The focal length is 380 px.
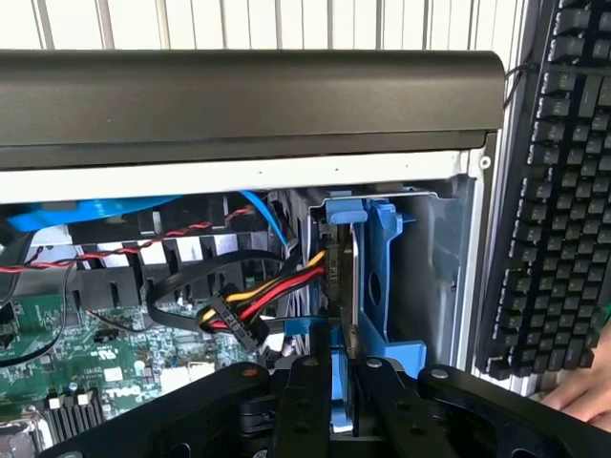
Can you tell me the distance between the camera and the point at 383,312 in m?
0.210

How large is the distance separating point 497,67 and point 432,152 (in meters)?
0.041

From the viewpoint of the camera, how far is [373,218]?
0.202m

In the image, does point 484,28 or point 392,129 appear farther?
point 484,28

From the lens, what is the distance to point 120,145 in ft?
0.418

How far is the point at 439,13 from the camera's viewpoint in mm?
301

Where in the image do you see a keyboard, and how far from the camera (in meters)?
[563, 180], 0.319 meters

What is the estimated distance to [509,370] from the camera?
14.71 inches

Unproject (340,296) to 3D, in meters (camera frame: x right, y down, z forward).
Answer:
(0.017, 0.030, 0.177)

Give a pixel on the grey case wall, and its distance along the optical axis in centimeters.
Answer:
(435, 277), 20.1 centimeters

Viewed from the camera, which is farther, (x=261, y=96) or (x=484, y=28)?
(x=484, y=28)

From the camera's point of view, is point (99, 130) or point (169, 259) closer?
point (99, 130)

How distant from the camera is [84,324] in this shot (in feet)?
0.974

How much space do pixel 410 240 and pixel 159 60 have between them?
0.158 metres

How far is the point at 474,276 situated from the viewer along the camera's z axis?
6.61 inches

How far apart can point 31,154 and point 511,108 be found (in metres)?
0.356

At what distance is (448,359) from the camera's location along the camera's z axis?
18.8 centimetres

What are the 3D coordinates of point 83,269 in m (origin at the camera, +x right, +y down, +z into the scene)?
(-0.125, 0.021, 0.210)

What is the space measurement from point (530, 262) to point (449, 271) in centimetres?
20.7

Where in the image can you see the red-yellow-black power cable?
(251,306)

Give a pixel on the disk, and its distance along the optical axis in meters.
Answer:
(341, 277), 0.176 meters
